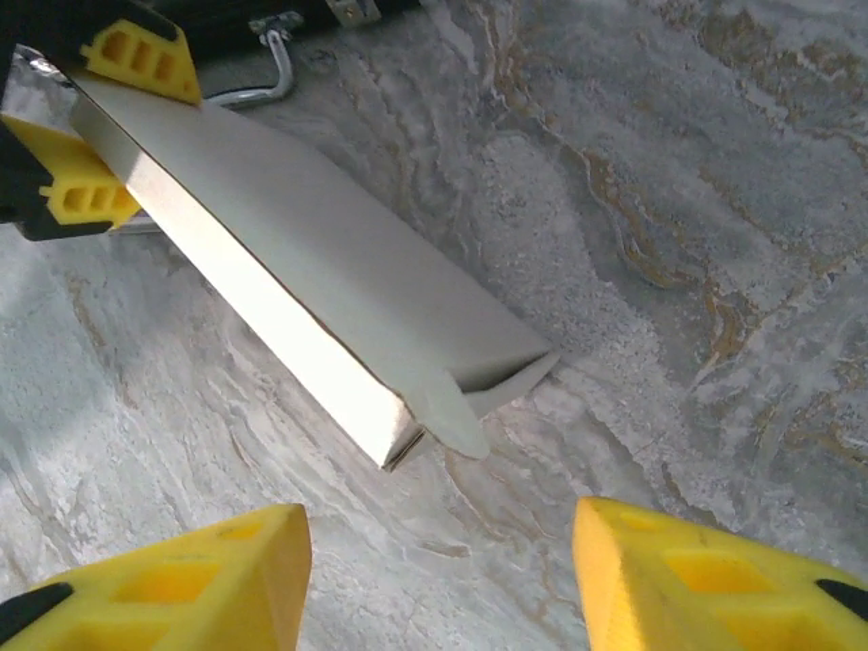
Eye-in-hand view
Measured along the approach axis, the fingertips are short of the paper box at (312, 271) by 0.09 m.
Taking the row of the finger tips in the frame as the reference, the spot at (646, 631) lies below it.
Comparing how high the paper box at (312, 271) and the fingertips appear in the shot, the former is higher.
